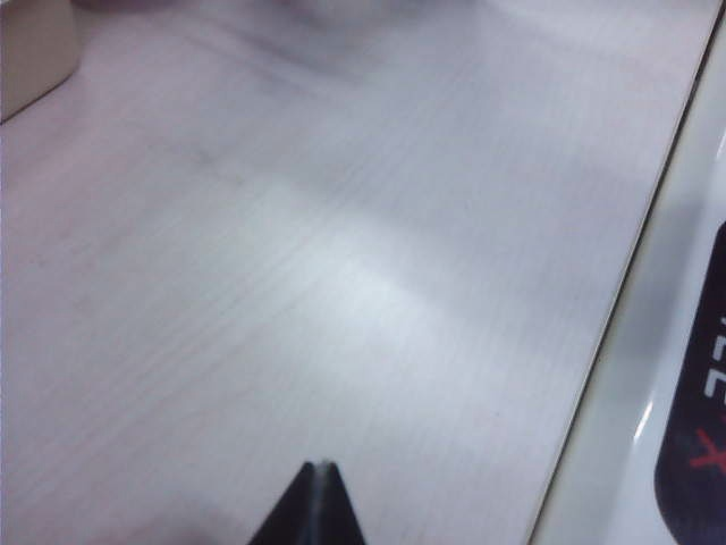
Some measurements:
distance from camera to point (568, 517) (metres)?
0.128

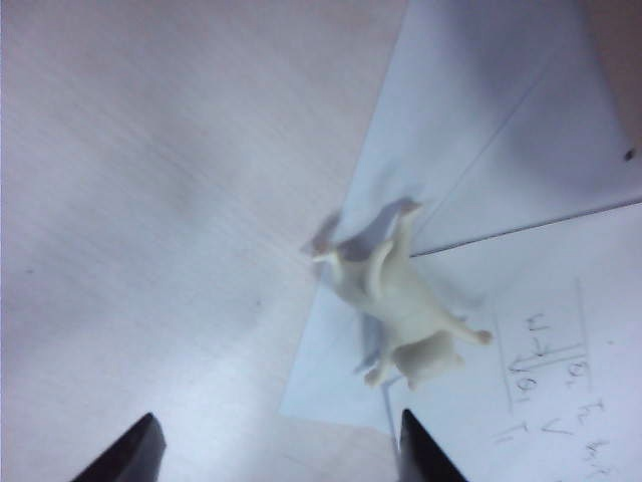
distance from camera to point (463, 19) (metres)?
0.124

